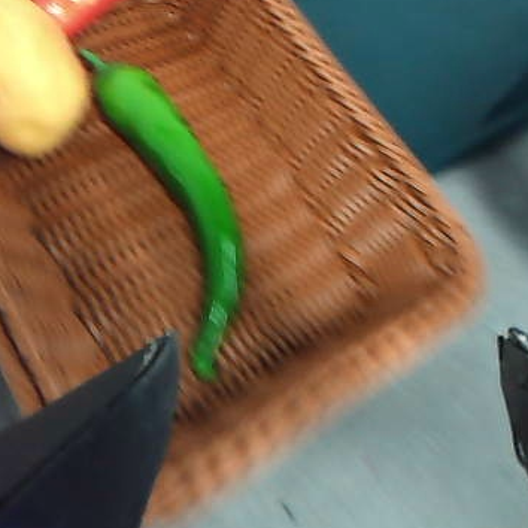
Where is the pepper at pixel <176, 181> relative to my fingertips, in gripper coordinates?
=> Left: 0.081m, down: 0.027m and forward: 0.200m
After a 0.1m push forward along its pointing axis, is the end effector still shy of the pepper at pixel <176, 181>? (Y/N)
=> Y
